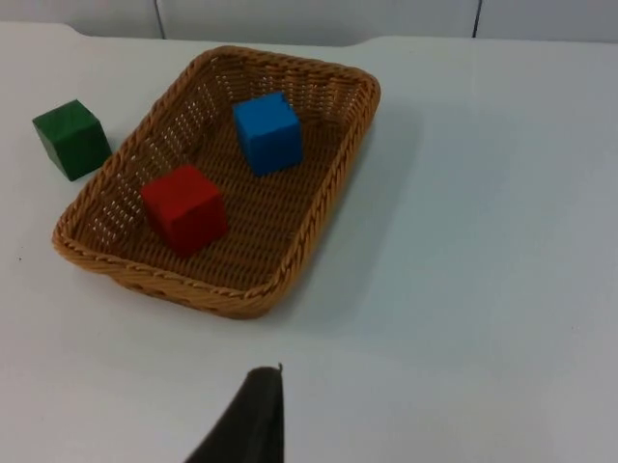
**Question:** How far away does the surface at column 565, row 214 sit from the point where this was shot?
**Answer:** Roughly 20.8 in from the viewpoint.

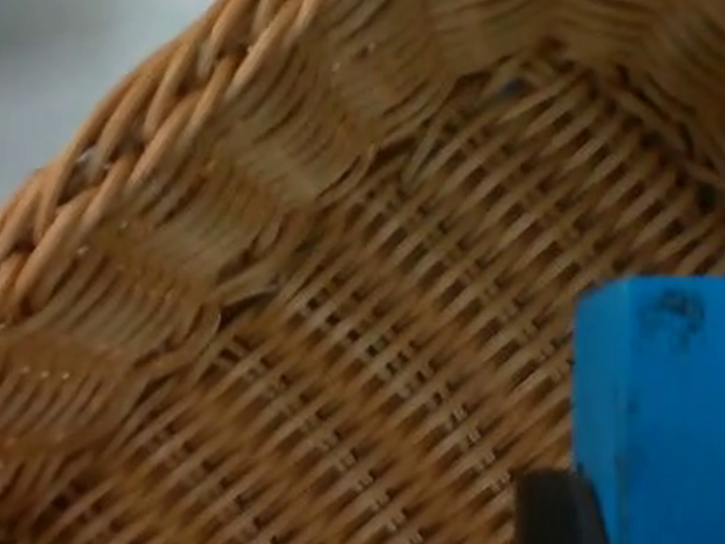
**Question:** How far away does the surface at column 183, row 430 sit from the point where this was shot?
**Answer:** Roughly 9.2 in from the viewpoint.

